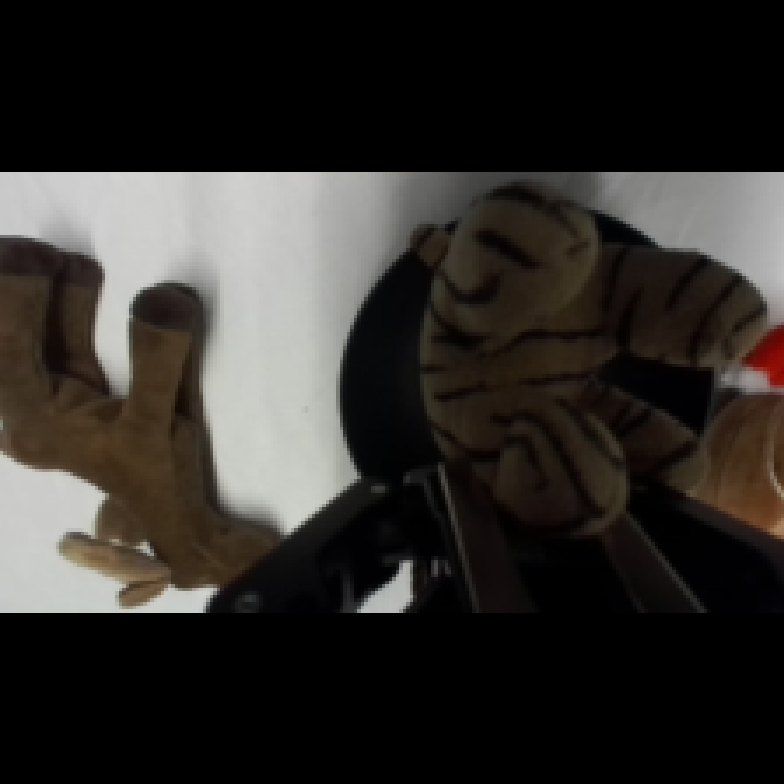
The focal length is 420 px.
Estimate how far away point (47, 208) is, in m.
0.243
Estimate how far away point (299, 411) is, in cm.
26.8
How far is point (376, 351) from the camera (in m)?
0.216
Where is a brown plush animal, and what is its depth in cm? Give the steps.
Pixel: (148, 453)
Opposite edges: (57, 250), (169, 581)
Span in pixels = sqrt((169 - 57)^2 + (581 - 250)^2) = 349 px
Physical span ≈ 19.1 cm
Distance from the camera = focal length * physical span / span in pixels = 420 * 19.1 / 349 = 23.0 cm
